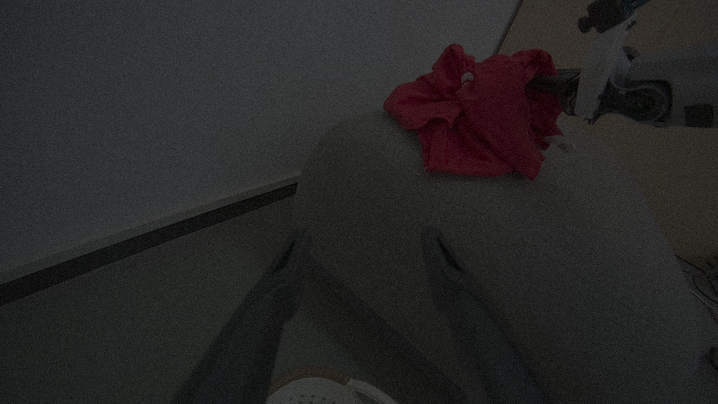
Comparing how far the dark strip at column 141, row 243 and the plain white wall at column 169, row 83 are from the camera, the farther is the dark strip.
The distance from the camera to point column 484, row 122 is 13 inches.
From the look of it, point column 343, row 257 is 17 inches from the camera.
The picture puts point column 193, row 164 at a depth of 20 inches.
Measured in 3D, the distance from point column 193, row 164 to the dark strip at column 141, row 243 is 7 inches.
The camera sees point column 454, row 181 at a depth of 13 inches.
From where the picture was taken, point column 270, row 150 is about 24 inches away.
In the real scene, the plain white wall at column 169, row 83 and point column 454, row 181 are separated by 17 inches, point to point.
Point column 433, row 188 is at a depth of 13 inches.
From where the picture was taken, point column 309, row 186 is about 17 inches away.
